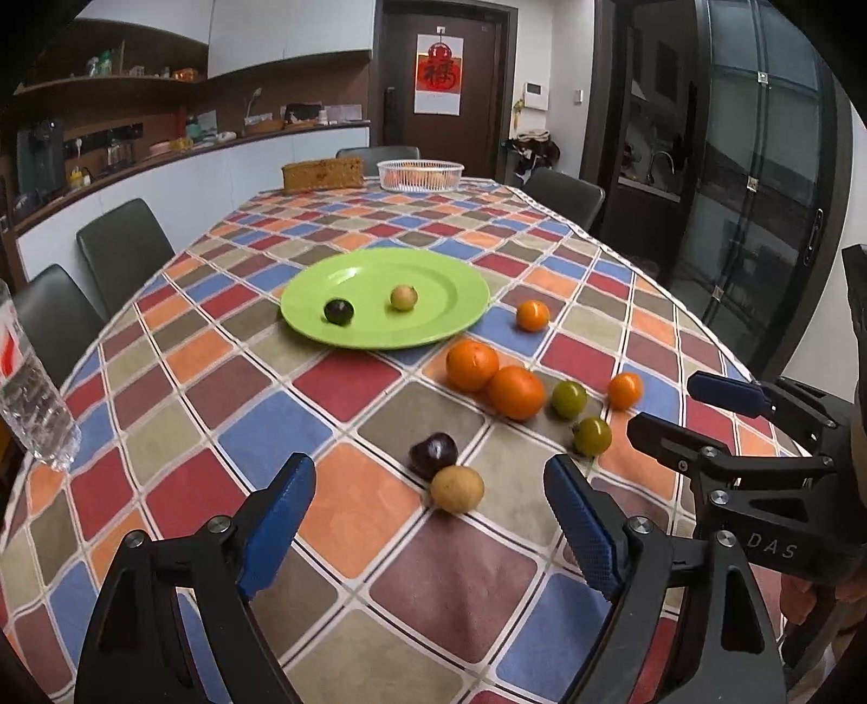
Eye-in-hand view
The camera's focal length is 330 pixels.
Input: Relative to where the white basket seen at (401, 174) is, is the green plate seen at (453, 292) closer to the lens or farther from it?
Output: Closer.
Input: Quick check: is the small tan fruit seen at (455, 487) less than 0.06 m wide? (yes/no)
Output: Yes.
Input: Image-space vertical direction of the dark fruit seen at (434, 453) relative to the white basket seen at (401, 174): up or down?
Output: Down.
Input: With the camera as the reference point, is the white basket seen at (401, 174) closer or farther than the dark fruit seen at (434, 453)?
Output: Farther.
